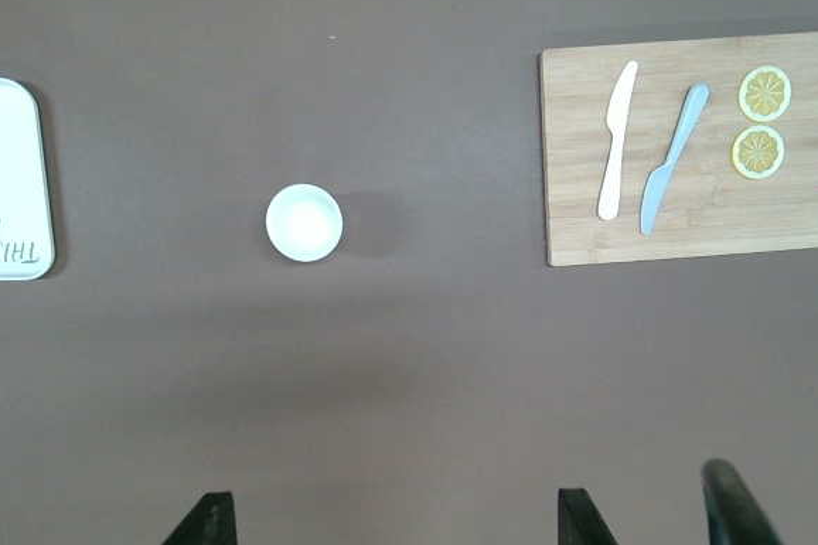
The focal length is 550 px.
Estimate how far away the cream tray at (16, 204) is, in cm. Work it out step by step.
Real span ~ 22.0 cm
Endpoints: (16, 82), (16, 280)
Span in pixels = 280 - 82 = 198 px
Distance = focal length * real span / span in pixels = 550 * 22.0 / 198 = 61.1 cm
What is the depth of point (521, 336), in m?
0.65
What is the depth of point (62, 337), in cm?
64.2
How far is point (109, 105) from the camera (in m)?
0.61
